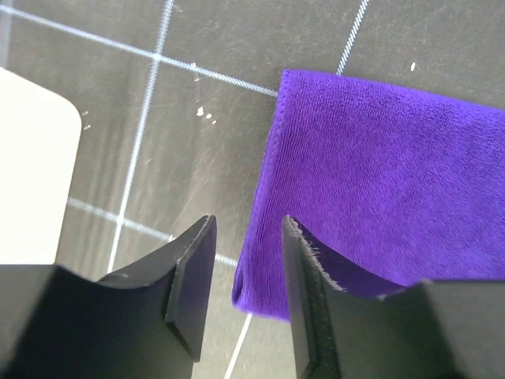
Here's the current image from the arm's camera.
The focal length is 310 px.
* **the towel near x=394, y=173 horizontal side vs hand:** Right
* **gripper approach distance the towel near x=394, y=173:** 28mm
